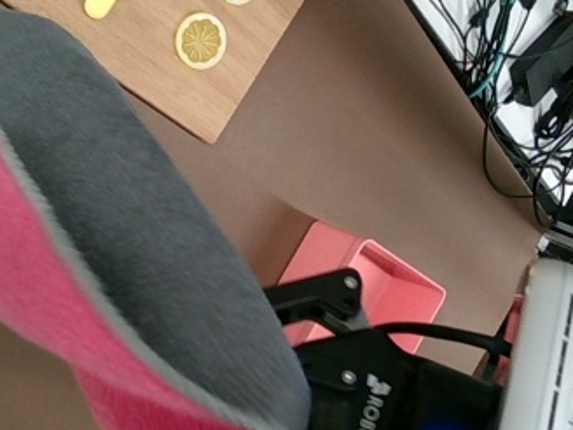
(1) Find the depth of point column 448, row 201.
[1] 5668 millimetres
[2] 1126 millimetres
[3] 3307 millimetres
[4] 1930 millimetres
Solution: 2
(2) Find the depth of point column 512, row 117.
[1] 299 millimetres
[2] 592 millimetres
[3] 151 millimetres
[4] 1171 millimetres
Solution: 4
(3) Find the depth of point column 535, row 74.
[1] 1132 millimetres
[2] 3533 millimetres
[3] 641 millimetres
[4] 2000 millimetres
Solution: 1
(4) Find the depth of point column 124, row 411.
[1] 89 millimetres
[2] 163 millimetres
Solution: 2
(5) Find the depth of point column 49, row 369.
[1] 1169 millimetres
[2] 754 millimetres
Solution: 2
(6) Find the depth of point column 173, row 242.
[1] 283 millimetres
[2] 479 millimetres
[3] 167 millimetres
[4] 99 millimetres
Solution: 3
